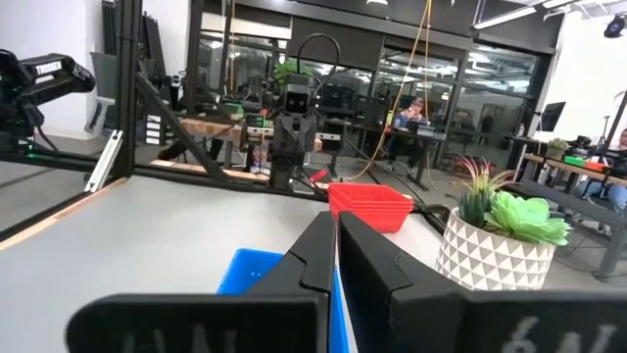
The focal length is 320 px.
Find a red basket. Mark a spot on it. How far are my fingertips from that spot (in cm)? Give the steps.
Where the fingertips would meet: pixel (342, 229), depth ≈ 10.9 cm
Red basket: pixel (377, 204), depth ≈ 61.2 cm
Forward = object depth - fingertip depth = 61.2 - 10.9 = 50.3 cm
Right of the fingertips ≈ 11.6 cm
Down from the fingertips ≈ 3.7 cm
Straight-line distance = sqrt(forward^2 + right^2 + down^2) = sqrt(50.3^2 + 11.6^2 + 3.7^2) = 51.8 cm
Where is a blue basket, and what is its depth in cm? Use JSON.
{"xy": [253, 263], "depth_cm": 35.7}
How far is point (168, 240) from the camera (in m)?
0.482
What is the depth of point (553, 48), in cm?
443.5
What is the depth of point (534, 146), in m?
3.587
